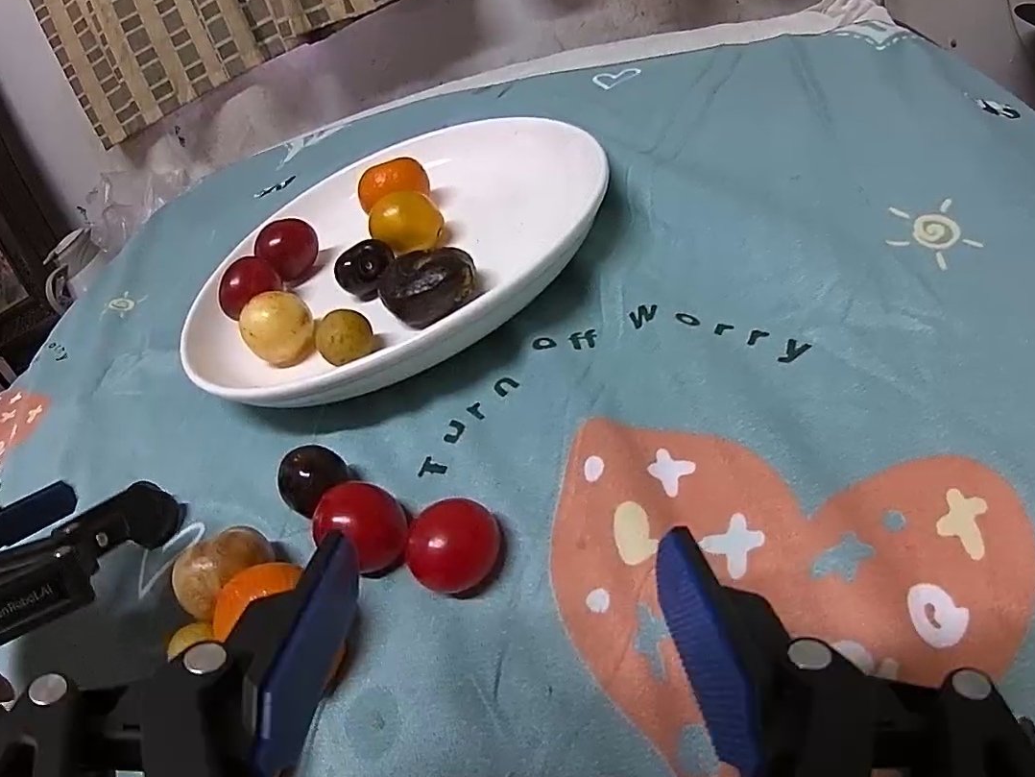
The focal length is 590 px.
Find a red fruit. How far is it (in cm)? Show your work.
Position in the image: (457, 541)
Endpoints: (453, 498), (453, 594)
Span in the image = 594 − 498 = 96 px
Actual span ≈ 2.9 cm
Depth = focal length × actual span / span in the image = 590 × 2.9 / 96 = 17.8 cm
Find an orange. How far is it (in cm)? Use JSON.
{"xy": [403, 172], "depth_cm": 34.4}
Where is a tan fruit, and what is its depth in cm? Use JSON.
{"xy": [206, 562], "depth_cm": 17.8}
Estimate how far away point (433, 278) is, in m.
0.259
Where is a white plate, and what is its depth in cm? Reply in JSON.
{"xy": [516, 185], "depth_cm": 34.6}
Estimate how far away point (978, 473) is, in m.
0.132
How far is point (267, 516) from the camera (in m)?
0.230
